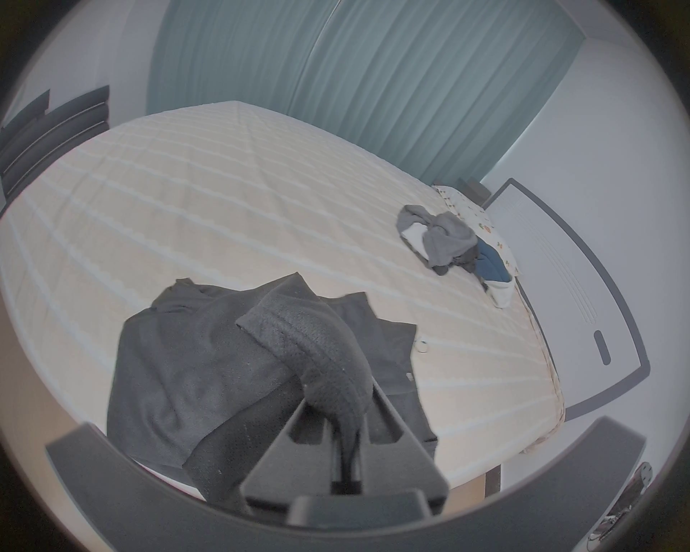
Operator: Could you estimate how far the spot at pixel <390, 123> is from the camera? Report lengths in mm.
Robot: Maybe 1140 mm.
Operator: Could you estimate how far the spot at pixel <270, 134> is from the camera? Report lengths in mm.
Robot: Maybe 588 mm.
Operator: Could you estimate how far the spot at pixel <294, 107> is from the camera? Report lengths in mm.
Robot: Maybe 1094 mm.
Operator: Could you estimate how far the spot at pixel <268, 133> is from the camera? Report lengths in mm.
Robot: Maybe 587 mm.
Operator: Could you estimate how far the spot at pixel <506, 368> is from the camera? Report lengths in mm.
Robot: Maybe 366 mm.
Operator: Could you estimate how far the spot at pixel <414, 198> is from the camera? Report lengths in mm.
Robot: Maybe 780 mm.
